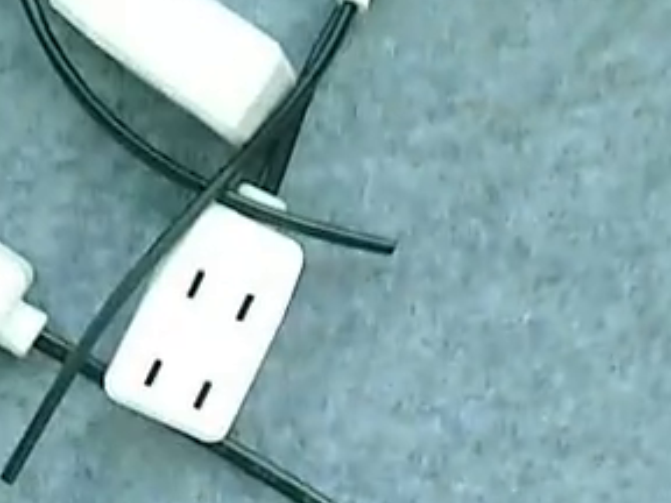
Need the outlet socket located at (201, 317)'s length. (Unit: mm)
50 mm.

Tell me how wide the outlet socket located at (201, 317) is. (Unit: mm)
30 mm.

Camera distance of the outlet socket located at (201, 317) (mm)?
237 mm.

